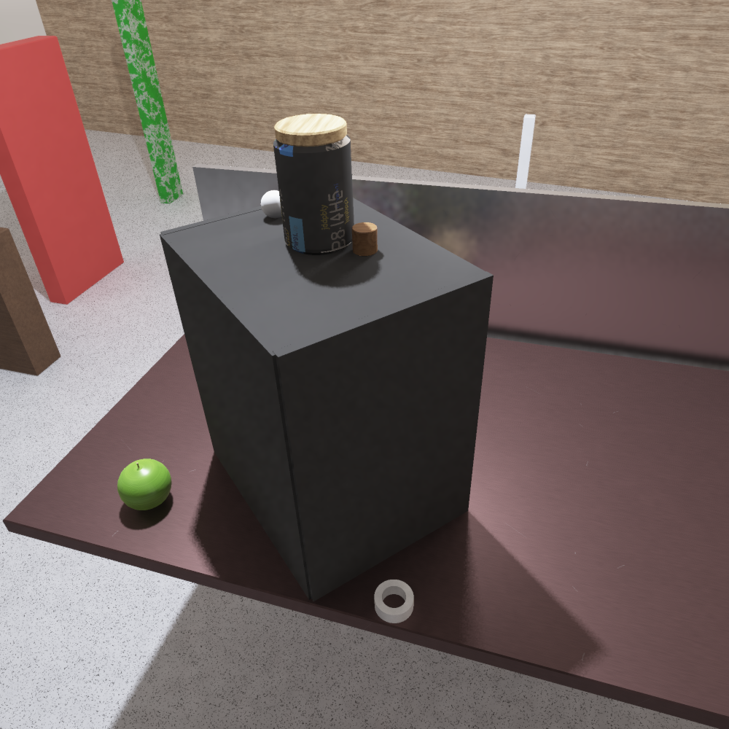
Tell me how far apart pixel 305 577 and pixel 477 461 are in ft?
1.194

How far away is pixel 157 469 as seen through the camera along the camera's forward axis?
923 millimetres

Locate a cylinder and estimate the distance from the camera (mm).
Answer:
[364, 239], 718 mm

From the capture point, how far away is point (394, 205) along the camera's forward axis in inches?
47.78

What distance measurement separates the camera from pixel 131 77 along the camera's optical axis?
353.9cm

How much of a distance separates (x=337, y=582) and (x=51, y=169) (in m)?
2.644

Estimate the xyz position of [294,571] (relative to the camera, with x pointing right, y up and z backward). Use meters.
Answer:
(-0.095, -0.282, -0.824)

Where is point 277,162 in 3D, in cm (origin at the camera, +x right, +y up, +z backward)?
(-10.0, 23.0, -68.9)

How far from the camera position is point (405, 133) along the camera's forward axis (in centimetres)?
427.2

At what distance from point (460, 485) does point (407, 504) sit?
9.7 centimetres

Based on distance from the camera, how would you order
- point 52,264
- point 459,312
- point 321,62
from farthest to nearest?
point 321,62, point 52,264, point 459,312

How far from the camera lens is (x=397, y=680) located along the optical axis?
1455mm

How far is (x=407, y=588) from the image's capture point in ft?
2.621

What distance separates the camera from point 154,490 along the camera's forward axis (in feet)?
2.981

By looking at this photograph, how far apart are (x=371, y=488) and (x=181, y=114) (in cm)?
501.5

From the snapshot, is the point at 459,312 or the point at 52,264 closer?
the point at 459,312

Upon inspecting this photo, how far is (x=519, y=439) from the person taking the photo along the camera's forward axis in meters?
1.045

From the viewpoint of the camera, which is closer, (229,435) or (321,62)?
(229,435)
